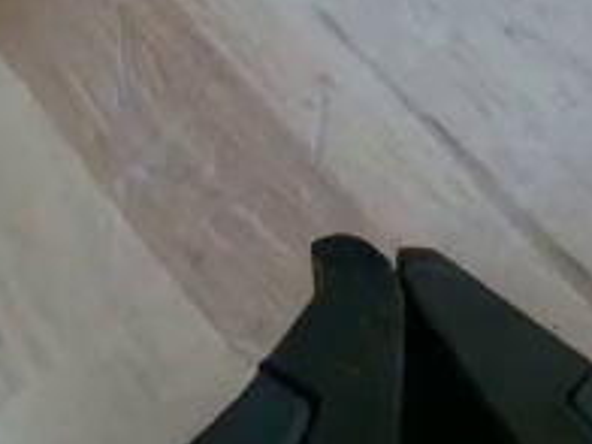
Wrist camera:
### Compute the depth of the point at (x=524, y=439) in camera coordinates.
6.5 centimeters.

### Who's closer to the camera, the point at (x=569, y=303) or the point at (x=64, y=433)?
The point at (x=569, y=303).

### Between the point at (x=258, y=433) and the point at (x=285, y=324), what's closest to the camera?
The point at (x=258, y=433).

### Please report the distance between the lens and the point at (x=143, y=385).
15.2 centimeters.

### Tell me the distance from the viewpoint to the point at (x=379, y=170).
13.8 centimeters.

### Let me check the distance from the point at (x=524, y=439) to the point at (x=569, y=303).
6.8 centimeters.

